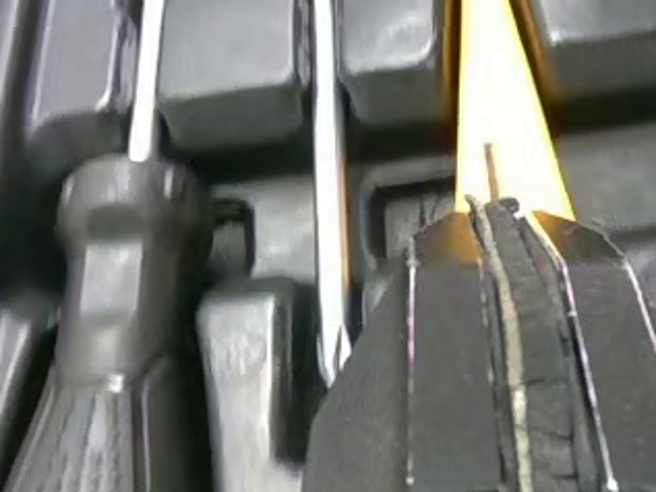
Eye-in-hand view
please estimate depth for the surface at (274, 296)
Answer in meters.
0.109 m
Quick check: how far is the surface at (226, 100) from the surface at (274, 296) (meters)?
0.032 m
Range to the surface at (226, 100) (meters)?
0.123 m
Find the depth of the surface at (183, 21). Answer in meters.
0.130 m
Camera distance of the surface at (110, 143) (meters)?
0.128 m
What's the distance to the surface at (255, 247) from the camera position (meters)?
0.121 m
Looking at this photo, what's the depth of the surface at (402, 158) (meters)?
0.122 m
